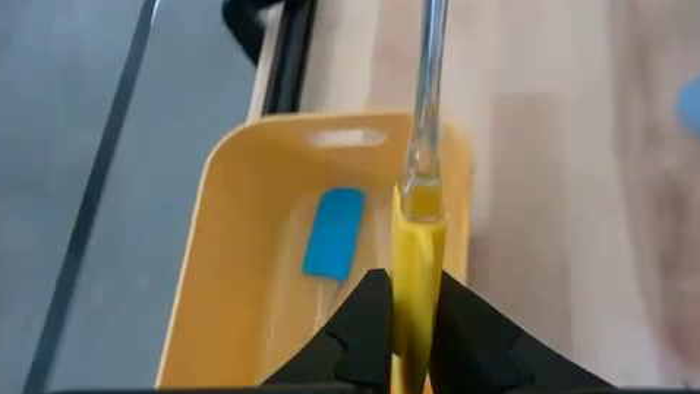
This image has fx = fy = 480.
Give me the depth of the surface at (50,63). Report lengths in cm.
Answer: 193.2 centimeters.
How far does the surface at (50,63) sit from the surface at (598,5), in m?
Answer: 2.153 meters.
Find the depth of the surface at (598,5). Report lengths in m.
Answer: 0.318 meters.
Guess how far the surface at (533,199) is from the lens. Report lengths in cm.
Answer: 28.3 centimeters.
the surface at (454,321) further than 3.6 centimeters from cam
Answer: Yes.
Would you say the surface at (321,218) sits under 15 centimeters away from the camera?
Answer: No.
